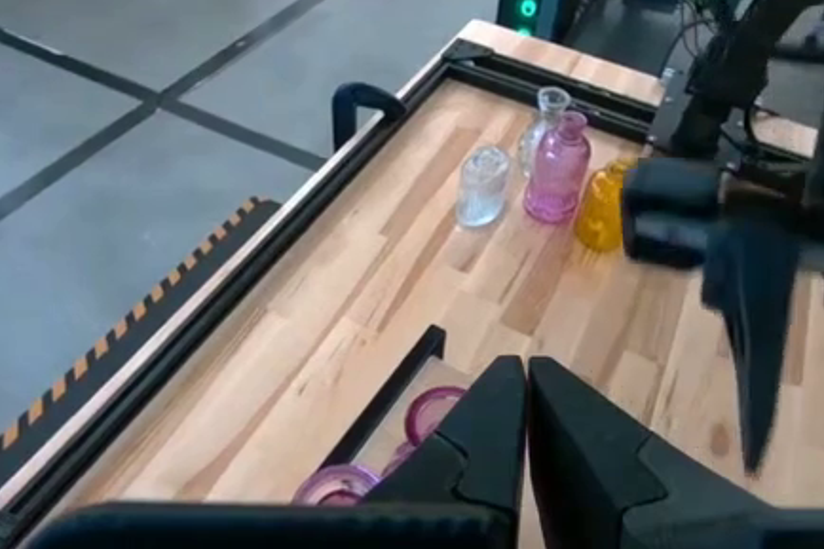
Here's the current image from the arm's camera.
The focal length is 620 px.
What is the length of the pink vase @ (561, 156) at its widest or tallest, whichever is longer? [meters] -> Approximately 0.127 meters
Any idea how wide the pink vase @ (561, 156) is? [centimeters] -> Approximately 5.9 centimeters
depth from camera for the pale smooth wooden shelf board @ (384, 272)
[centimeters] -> Approximately 65.4 centimeters
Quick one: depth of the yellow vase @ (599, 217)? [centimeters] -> Approximately 68.3 centimeters
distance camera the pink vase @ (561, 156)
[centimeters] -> Approximately 67.2 centimeters
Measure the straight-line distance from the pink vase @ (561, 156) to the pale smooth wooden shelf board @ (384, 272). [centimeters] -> Approximately 22.9 centimeters
